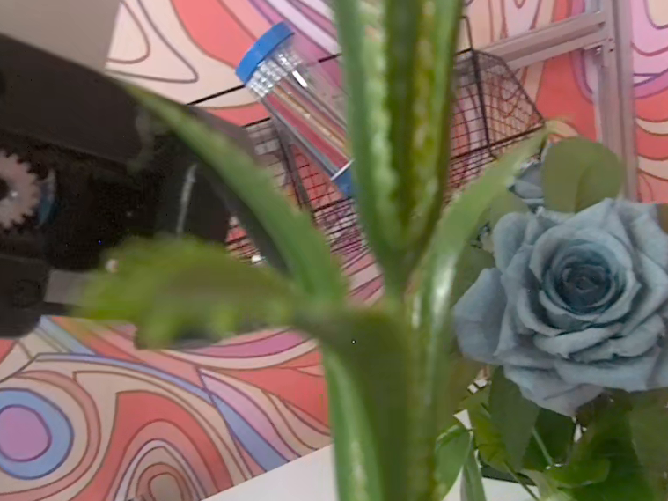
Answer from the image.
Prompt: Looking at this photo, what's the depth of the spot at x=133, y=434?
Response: 76.9 centimeters

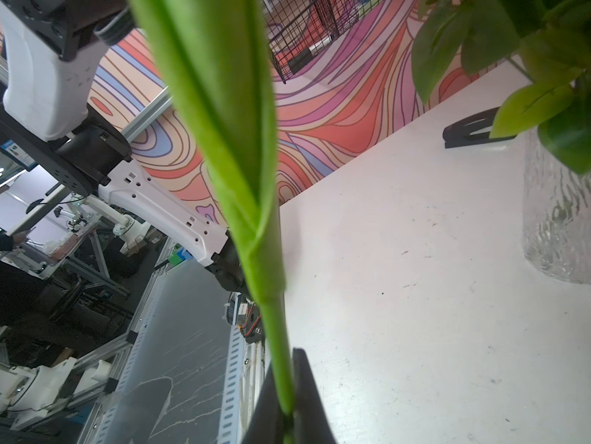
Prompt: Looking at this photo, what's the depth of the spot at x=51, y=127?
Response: 29.2 centimeters

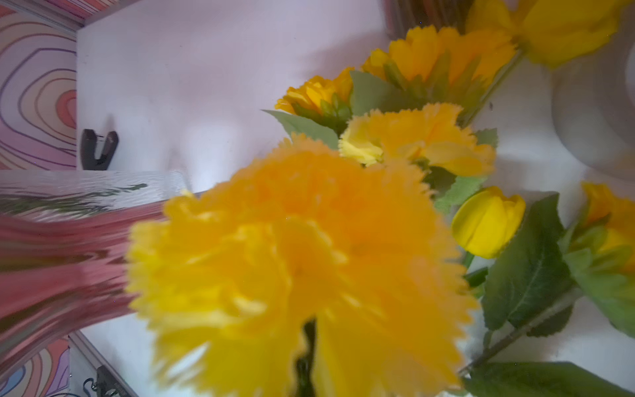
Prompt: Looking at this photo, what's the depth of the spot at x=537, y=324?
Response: 14.2 centimeters

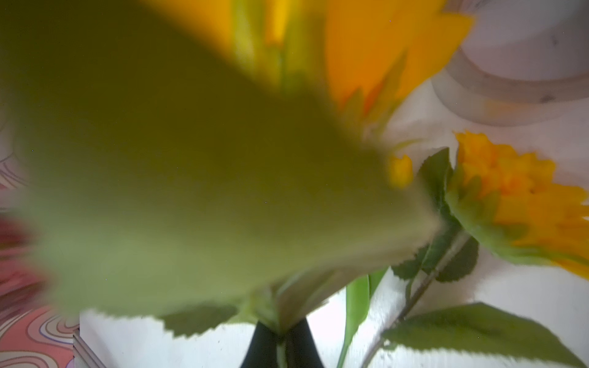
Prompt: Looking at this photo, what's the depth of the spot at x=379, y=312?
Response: 18.6 centimeters

